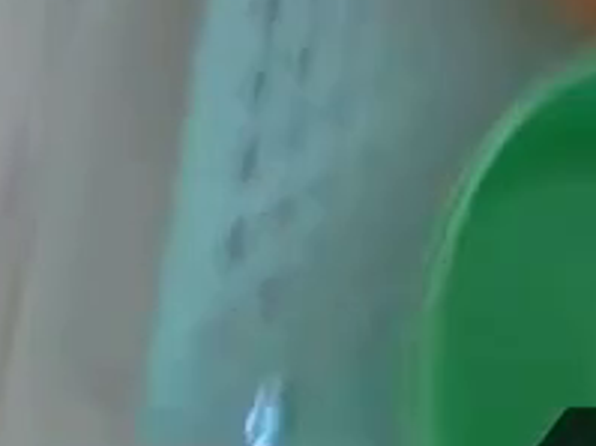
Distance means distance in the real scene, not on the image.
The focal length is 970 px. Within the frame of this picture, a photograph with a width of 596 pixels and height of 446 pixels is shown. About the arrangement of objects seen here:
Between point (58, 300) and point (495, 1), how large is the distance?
0.166 m

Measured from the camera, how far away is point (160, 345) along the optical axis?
179 millimetres

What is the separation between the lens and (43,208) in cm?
31.3

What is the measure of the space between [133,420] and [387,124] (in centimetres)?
15.1

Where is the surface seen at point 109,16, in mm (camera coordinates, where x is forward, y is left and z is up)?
(327, 56, 64)

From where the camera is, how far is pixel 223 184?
18.7 centimetres

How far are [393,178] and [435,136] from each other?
0.52 inches

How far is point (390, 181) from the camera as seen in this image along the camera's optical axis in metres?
0.195

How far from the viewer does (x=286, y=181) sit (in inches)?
7.46

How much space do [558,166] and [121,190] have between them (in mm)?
179

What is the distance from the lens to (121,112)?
32.3 cm

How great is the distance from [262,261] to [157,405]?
32 mm

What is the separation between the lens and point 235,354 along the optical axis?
0.182m

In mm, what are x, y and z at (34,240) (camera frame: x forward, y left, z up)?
(310, 75, -6)

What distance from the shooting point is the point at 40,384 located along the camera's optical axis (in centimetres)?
30.4

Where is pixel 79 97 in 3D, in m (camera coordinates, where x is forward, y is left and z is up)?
(0.321, 0.064, 0.038)

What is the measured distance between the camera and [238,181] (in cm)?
18.7
